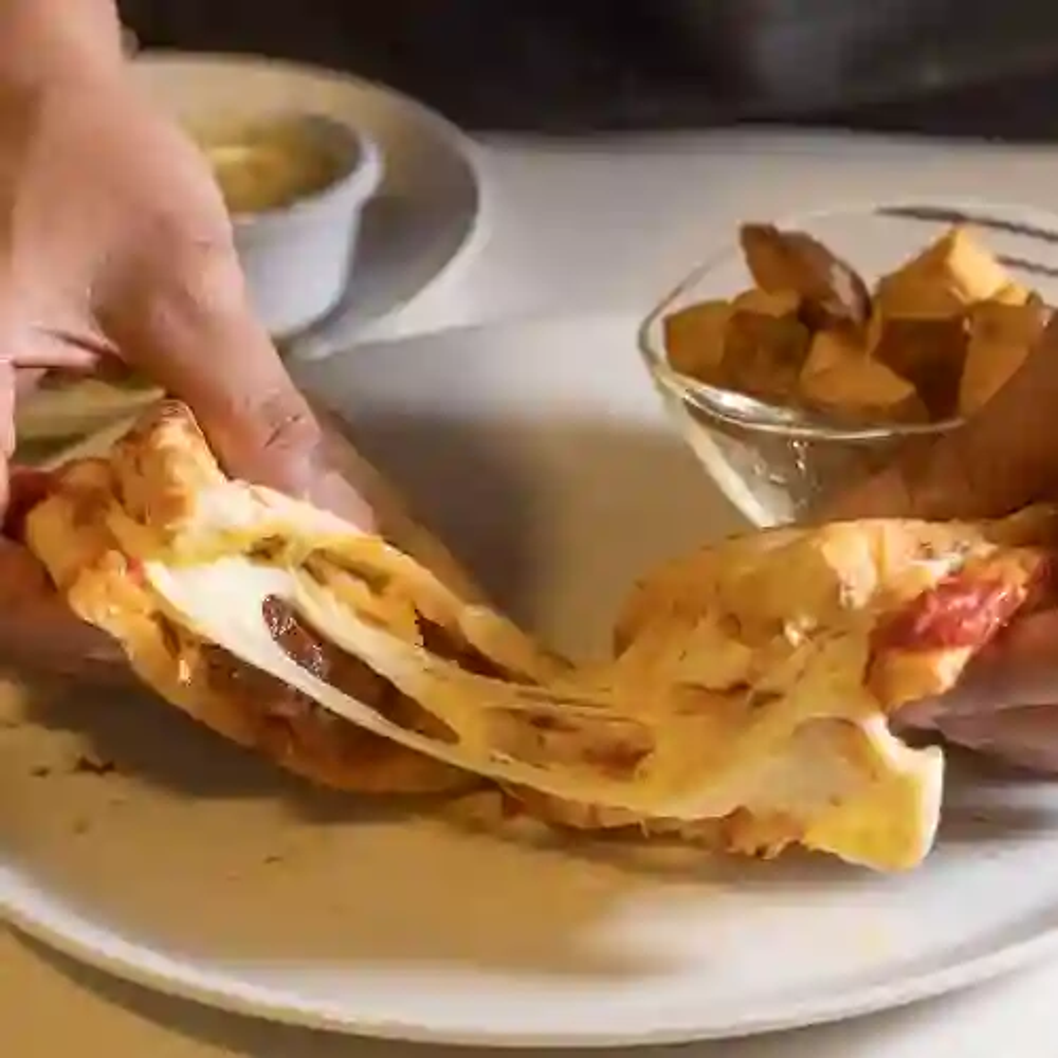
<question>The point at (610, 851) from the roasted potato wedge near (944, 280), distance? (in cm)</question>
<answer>18.8</answer>
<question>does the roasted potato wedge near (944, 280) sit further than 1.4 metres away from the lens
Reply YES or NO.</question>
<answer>NO.</answer>
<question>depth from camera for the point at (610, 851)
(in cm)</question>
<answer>75.0</answer>
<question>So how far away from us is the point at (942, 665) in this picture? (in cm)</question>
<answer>69.0</answer>
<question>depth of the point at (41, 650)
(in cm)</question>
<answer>77.0</answer>
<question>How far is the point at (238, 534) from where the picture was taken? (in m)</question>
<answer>0.734</answer>
